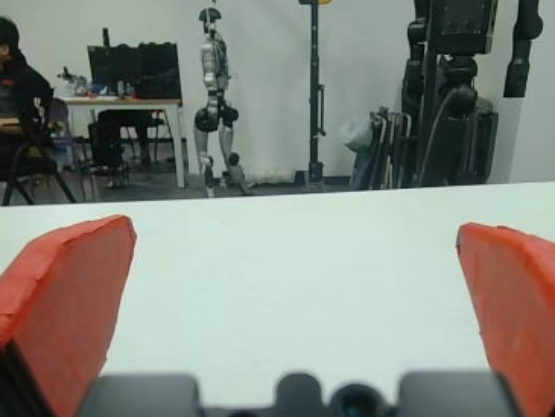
range to the point at <288, 343>:
0.28m.
greater camera distance (the point at <452, 303>, the point at <183, 34>):
The point at <183, 34>.
depth of the point at <329, 49>:
3.00m.
